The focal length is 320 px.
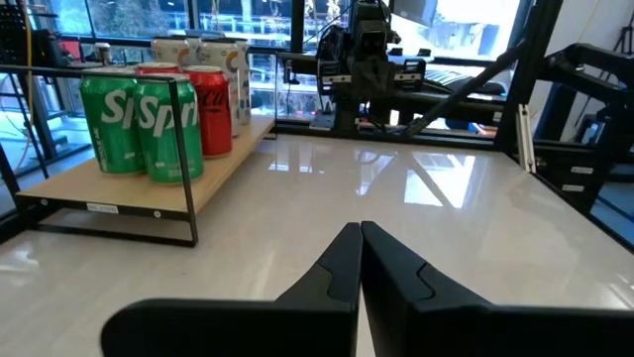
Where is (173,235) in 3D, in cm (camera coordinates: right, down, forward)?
(-16.3, 6.0, 35.6)

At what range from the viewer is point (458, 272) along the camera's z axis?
34.0cm

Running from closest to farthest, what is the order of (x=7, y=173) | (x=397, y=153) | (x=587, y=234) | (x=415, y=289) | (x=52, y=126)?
(x=415, y=289) → (x=7, y=173) → (x=587, y=234) → (x=397, y=153) → (x=52, y=126)

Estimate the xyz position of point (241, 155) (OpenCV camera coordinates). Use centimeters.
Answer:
(-11.9, -4.0, 48.6)

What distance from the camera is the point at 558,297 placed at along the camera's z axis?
1.029 ft

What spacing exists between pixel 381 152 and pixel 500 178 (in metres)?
0.22

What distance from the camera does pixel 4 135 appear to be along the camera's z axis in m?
2.84

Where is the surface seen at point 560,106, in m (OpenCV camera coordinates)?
(1.390, -0.435, 1.835)

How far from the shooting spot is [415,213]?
447 mm

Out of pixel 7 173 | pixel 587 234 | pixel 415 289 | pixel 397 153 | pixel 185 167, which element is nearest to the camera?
pixel 415 289

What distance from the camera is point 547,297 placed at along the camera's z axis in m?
0.31

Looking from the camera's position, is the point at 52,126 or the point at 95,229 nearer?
the point at 95,229

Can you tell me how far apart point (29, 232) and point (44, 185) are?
0.06 meters

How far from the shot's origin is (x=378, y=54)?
1.768 ft

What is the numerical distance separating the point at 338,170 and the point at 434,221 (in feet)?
0.65

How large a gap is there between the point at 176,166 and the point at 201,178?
4.3 cm

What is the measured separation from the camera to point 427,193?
19.84 inches

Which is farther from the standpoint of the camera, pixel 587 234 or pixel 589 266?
pixel 587 234

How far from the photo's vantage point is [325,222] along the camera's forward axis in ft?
1.35

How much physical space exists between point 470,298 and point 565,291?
35.8 cm

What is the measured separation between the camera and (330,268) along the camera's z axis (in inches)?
2.83

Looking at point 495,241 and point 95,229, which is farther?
point 495,241

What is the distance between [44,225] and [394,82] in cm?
54.0
